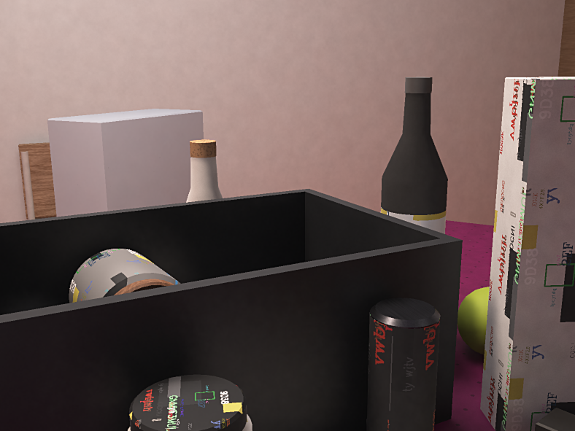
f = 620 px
Q1. How far from point 556,189 is point 196,243?
a: 81 mm b: 371 mm c: 173 mm d: 796 mm
A1. b: 371 mm

Q2. how far is point 527,249 from point 485,249 in real life
a: 1302 mm b: 2761 mm c: 289 mm d: 614 mm
A2. d: 614 mm

Q3. Given point 563,313 and point 196,243, return the one farther from the camera.
a: point 196,243 b: point 563,313
A3. a: point 196,243

Q4. Is it point 485,249 or point 556,189 that's farther from the camera?
a: point 556,189 b: point 485,249
A4. b: point 485,249

Q5. In this photo, does point 527,249 lie less than 300 mm from the point the shot was taken from?
a: Yes b: No
A5. b: No

Q6. I'd like to know the distance between point 380,421 and point 563,313.
a: 120 mm b: 174 mm
A6. b: 174 mm

Q7. How far from the camera would you say point 220,342 is?
a: 1294 mm b: 899 mm c: 434 mm d: 624 mm
A7. c: 434 mm

Q8. What depth would a depth sensor at the camera report for point 380,421?
a: 271 mm b: 475 mm
A8. b: 475 mm

